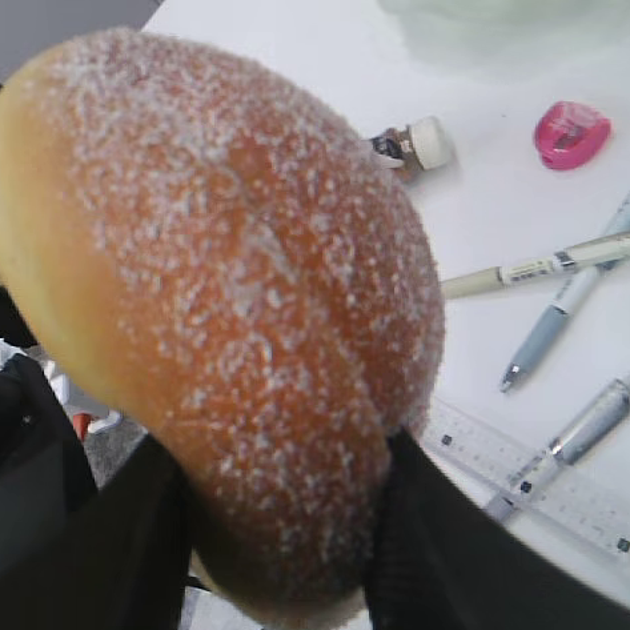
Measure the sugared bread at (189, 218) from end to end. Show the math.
Actual span ≈ 8.1 cm
Endpoints: (68, 41), (378, 492)
Apparent span = √((378 - 68)² + (492 - 41)²) = 547 px
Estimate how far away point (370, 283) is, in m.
0.093
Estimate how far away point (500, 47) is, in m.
0.477
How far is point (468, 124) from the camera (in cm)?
46.3
